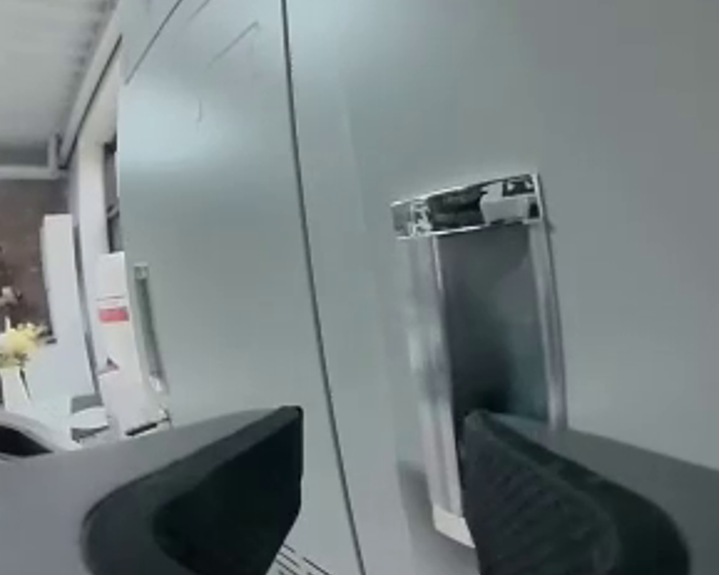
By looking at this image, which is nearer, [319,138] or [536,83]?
[536,83]

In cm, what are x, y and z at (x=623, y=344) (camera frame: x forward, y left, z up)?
(7.3, -5.8, -1.4)

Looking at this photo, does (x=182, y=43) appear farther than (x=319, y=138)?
Yes

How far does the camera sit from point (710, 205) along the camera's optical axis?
0.056 meters

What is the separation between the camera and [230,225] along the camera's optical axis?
0.593 feet

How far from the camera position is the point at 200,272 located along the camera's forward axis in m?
0.213

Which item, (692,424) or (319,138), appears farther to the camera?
(319,138)

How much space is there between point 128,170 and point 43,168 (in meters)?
5.005

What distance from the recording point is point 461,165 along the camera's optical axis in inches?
3.66

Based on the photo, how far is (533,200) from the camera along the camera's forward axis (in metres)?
0.081

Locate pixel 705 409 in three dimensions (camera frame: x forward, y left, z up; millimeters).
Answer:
(62, -73, -29)

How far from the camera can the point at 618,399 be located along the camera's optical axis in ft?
0.247

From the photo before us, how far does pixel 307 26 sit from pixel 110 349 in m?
1.714

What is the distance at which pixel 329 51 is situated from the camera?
0.118 metres

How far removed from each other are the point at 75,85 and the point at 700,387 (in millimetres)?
4063

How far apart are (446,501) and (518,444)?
0.156 feet

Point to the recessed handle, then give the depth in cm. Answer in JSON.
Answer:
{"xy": [491, 319], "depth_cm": 9.5}

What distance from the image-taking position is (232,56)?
163 millimetres
